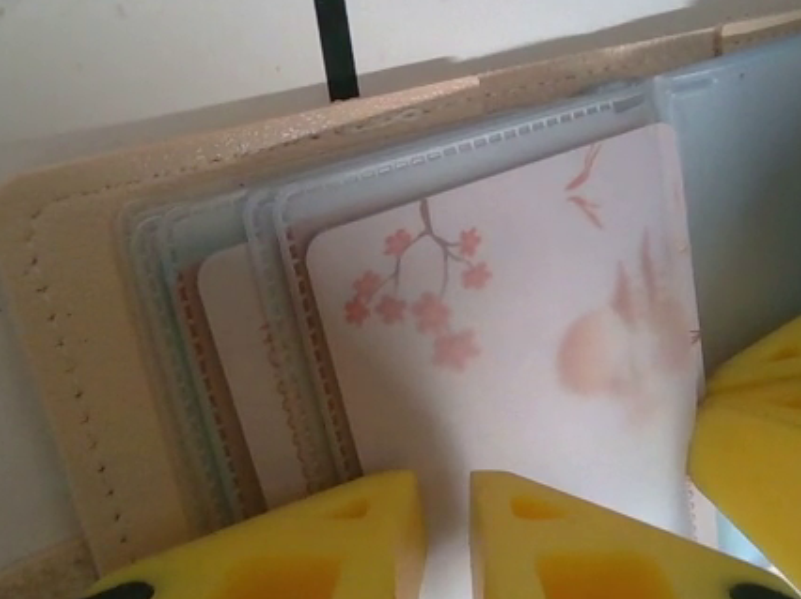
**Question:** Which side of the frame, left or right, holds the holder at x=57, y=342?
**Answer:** left

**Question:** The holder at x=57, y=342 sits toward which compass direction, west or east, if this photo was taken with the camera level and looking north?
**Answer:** west

